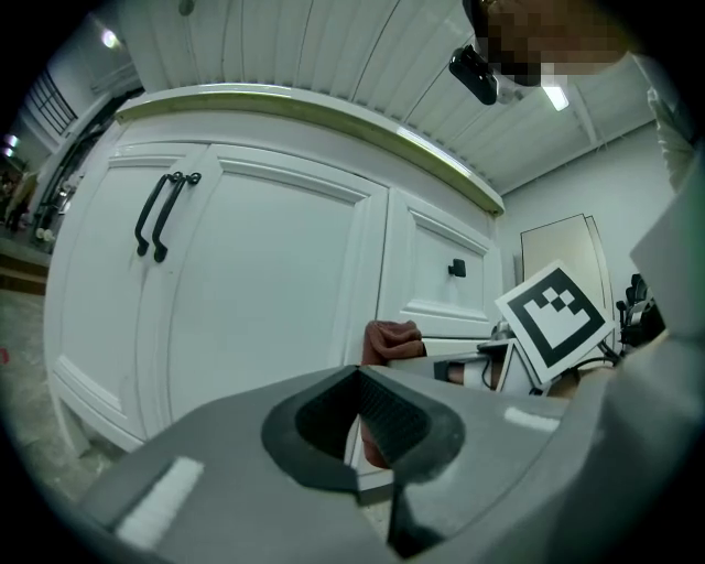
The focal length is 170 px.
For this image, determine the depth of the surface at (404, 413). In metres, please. 0.064 metres from the camera.
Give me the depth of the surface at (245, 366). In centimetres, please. The depth is 15.3 centimetres.
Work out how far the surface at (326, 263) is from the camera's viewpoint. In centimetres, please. 20.1 centimetres or so.
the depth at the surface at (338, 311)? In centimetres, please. Somewhere near 19.6 centimetres.
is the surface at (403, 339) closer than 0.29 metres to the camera Yep.
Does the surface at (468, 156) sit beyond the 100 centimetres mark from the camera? Yep.
